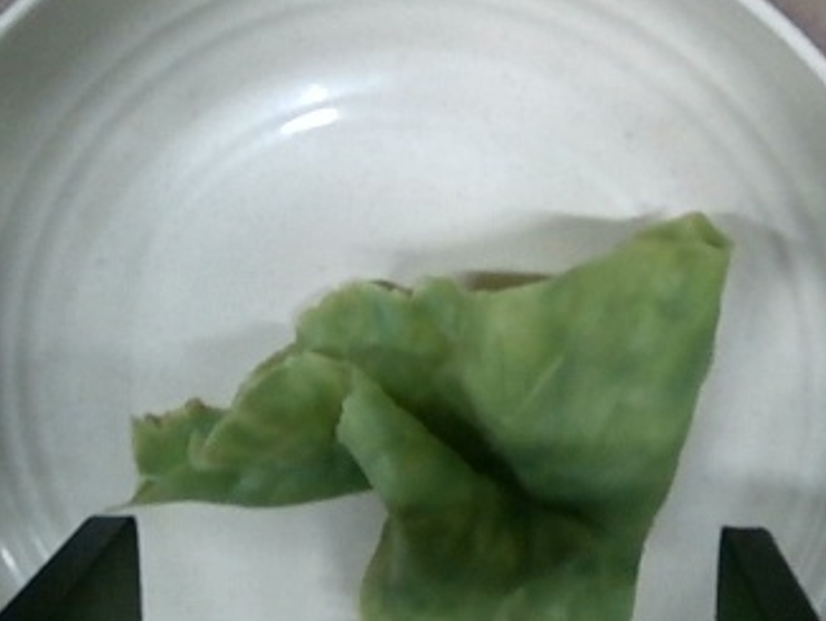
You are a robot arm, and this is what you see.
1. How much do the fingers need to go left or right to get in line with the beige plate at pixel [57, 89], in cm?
6.7 centimetres left
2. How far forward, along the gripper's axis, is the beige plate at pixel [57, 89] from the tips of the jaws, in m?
0.017 metres
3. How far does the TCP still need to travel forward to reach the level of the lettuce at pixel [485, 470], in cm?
1.1 centimetres
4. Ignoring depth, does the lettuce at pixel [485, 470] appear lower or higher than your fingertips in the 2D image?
higher
